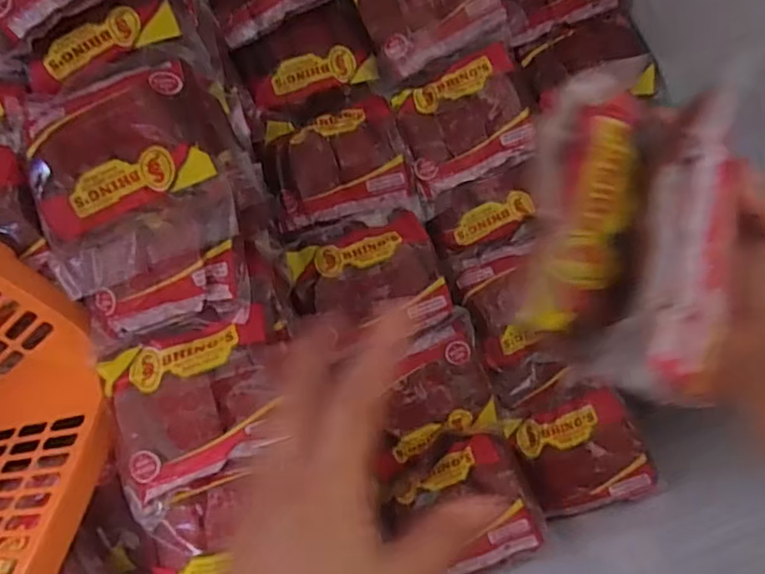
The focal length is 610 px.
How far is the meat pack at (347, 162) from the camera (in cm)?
55.3
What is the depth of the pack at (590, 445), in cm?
54.4
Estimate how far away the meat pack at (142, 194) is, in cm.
44.3
